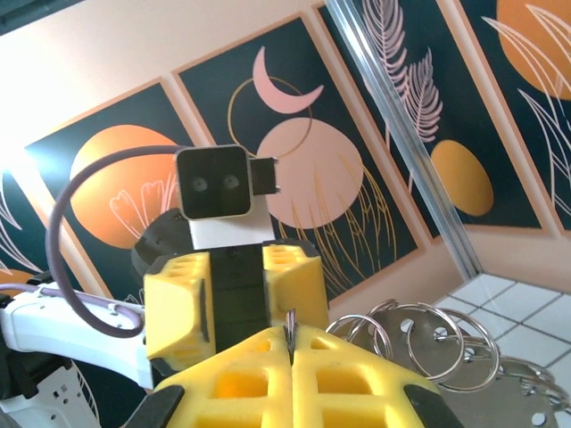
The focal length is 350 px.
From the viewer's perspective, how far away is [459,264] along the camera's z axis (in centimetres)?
86.0

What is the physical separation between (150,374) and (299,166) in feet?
1.925

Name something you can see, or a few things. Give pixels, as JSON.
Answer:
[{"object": "silver keyring", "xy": [288, 321]}]

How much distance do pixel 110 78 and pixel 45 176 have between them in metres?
0.242

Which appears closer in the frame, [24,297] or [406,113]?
[24,297]

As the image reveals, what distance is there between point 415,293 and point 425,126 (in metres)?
0.393

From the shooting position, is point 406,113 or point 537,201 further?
point 406,113

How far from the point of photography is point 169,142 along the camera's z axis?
0.754m

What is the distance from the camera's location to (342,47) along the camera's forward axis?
81.0 centimetres

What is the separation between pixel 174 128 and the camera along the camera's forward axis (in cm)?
75.5

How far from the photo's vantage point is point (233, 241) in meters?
0.213

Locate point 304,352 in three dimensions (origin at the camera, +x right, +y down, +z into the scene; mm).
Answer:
(4, 29, 75)

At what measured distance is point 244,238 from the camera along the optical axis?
0.701 feet

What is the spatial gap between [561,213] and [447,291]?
357mm

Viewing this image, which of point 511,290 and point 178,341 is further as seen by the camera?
point 511,290

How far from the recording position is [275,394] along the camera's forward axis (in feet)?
0.198

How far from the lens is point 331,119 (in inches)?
31.99

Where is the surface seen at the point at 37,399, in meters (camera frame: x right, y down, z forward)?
(-0.271, 0.198, 0.381)
